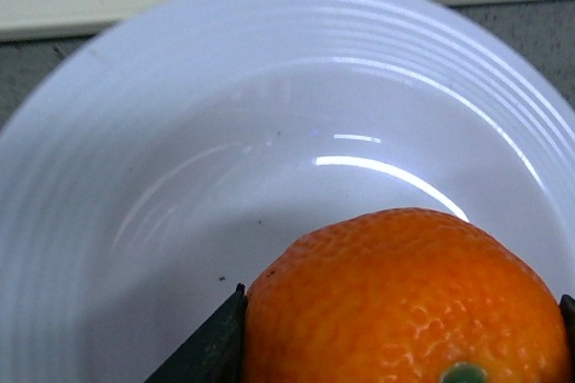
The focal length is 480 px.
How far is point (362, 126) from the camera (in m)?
0.175
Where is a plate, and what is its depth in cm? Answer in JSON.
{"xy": [258, 112], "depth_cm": 15.7}
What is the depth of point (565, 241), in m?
0.176
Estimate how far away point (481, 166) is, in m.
0.179
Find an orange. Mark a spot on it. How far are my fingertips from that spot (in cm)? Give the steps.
Where the fingertips would meet: pixel (402, 313), depth ≈ 10.2 cm
Orange: pixel (384, 302), depth ≈ 7.8 cm
Forward = object depth - fingertip depth = 7.8 - 10.2 = -2.4 cm
Right of the fingertips ≈ -0.5 cm
Down from the fingertips ≈ -0.6 cm
Total distance = sqrt(forward^2 + right^2 + down^2) = sqrt((-2.4)^2 + (-0.5)^2 + (-0.6)^2) = 2.5 cm
